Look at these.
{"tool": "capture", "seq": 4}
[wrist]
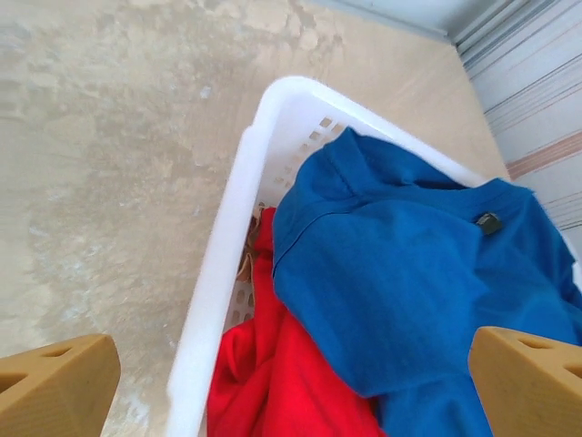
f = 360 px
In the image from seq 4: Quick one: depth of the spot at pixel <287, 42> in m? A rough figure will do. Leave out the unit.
0.40
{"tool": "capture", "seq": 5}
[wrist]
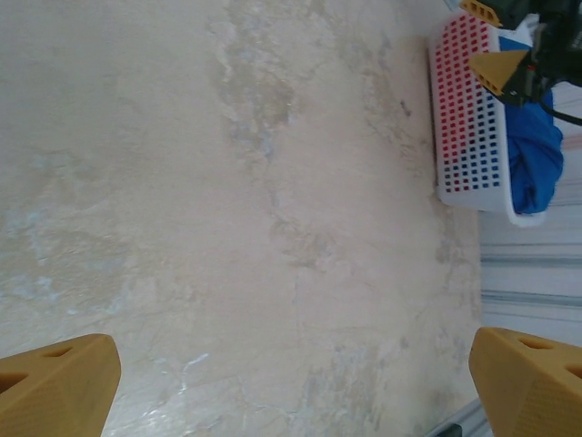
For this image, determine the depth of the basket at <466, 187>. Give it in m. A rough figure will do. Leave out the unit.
0.50
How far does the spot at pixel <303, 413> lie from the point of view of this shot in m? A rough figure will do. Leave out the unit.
0.30
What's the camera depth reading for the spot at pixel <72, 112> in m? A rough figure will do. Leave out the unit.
0.19
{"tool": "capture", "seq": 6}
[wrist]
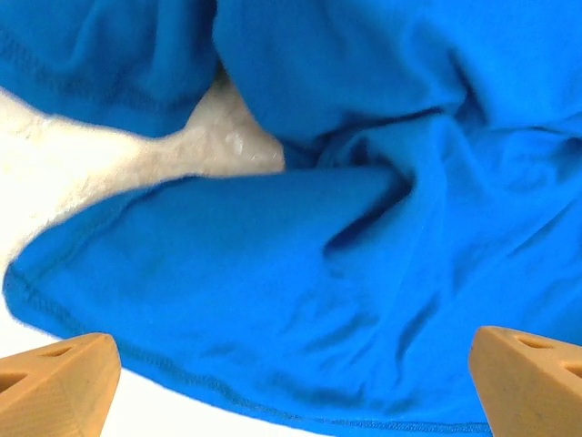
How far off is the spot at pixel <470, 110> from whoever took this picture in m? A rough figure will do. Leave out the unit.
0.16
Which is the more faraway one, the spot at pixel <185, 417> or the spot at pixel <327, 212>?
spot at pixel <185, 417>
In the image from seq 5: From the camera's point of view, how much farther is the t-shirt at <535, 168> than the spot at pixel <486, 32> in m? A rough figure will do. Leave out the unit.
0.09
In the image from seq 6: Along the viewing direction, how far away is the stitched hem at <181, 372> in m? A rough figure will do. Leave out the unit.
0.18
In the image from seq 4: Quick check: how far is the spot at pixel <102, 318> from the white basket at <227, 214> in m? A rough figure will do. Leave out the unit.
0.12
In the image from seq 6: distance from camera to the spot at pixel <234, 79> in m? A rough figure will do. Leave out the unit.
0.14
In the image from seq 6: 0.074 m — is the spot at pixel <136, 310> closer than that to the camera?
nope
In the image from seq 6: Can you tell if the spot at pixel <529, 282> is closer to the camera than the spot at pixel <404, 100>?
nope
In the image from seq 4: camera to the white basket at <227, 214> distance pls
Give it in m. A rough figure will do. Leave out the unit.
0.18
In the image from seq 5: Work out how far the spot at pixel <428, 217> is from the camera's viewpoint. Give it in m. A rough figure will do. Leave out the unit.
0.52
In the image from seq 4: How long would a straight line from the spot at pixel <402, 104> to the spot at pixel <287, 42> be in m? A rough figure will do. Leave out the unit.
0.18
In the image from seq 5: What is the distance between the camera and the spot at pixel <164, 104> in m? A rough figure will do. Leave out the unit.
0.23
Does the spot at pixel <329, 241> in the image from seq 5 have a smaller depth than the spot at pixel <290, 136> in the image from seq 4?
nope
